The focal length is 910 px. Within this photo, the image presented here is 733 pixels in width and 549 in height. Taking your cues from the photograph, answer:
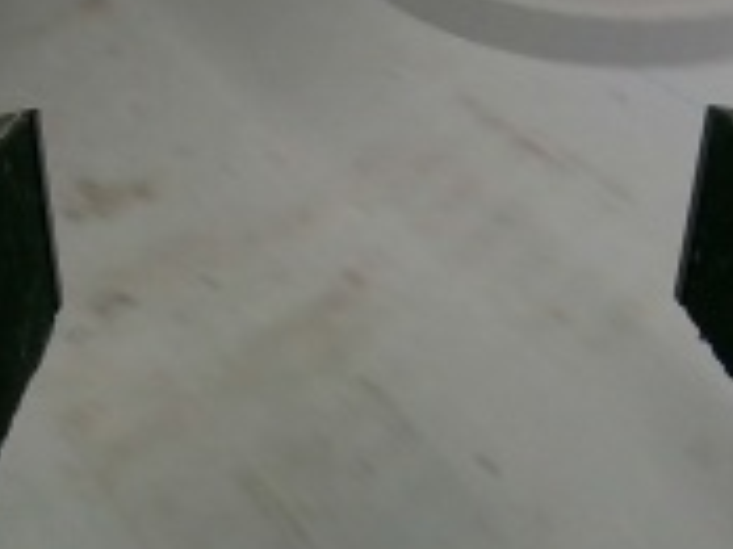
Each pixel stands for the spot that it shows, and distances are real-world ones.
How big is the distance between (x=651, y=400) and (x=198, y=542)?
86mm

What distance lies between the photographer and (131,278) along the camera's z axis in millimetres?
193

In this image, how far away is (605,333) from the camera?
183 millimetres

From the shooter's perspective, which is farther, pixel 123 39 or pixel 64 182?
pixel 123 39

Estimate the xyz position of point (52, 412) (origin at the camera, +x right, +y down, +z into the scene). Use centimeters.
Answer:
(-6.1, 2.7, 17.4)

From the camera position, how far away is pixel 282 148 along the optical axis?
215 millimetres

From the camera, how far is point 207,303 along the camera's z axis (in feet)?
0.619

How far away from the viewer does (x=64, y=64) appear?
235 millimetres

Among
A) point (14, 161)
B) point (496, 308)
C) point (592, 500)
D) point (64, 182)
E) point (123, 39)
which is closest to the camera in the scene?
point (14, 161)

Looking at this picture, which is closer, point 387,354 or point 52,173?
point 387,354

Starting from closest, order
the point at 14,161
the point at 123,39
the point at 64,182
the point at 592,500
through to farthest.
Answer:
1. the point at 14,161
2. the point at 592,500
3. the point at 64,182
4. the point at 123,39

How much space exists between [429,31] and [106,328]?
116 mm

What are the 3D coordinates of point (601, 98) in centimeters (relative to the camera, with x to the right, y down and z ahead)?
(5.6, -4.3, 22.2)

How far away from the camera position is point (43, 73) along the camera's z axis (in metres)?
0.233

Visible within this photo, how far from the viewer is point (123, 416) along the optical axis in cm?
17.4

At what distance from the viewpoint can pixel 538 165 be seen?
21.0 cm

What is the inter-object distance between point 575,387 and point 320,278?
55 millimetres

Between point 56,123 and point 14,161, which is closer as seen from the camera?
point 14,161

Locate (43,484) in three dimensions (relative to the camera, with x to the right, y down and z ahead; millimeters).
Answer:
(-59, 38, 165)

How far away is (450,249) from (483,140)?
1.31 inches

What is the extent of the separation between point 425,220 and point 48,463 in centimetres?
9.2

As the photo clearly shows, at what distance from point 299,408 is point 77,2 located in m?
0.147

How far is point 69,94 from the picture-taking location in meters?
0.228
